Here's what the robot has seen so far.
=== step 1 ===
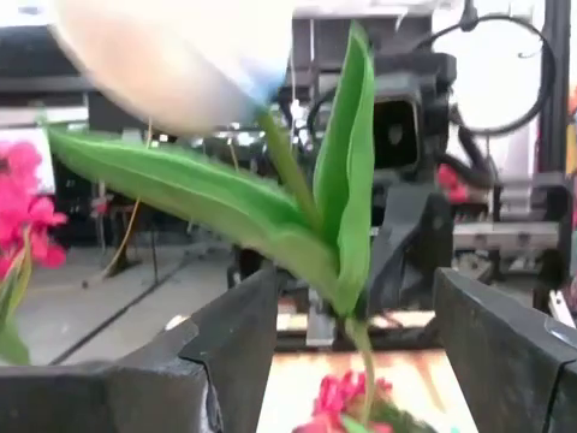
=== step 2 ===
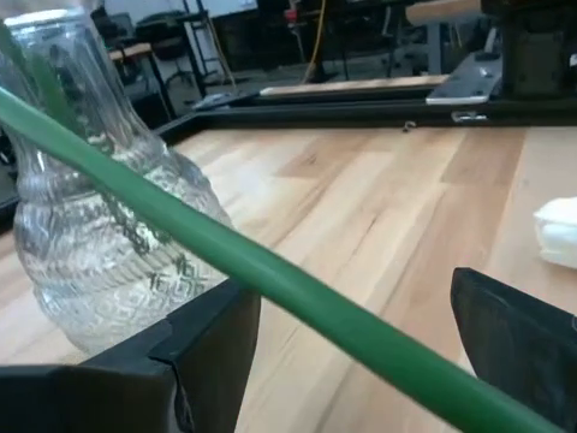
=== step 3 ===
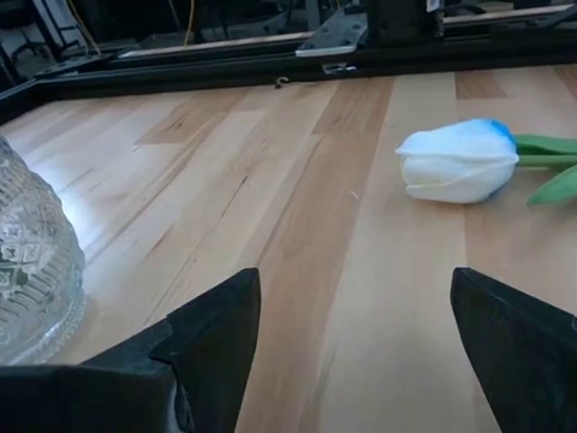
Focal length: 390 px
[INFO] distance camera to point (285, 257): 15 centimetres
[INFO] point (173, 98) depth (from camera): 36 centimetres
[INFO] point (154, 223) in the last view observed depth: 20 centimetres
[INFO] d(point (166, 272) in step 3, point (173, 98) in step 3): 24 centimetres
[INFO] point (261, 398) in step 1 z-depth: 9 centimetres
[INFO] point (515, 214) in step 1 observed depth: 19 centimetres
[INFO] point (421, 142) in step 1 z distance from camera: 21 centimetres
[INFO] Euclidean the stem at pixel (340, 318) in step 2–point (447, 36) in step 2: 180 centimetres
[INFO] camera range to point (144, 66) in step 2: 341 centimetres
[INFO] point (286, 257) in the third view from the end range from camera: 11 centimetres
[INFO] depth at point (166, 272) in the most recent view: 16 centimetres
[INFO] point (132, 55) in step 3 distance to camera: 46 centimetres
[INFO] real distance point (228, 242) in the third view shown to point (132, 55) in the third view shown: 38 centimetres
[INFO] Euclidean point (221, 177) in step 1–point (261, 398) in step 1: 5 centimetres
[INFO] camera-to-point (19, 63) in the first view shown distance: 458 centimetres
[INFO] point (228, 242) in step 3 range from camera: 17 centimetres
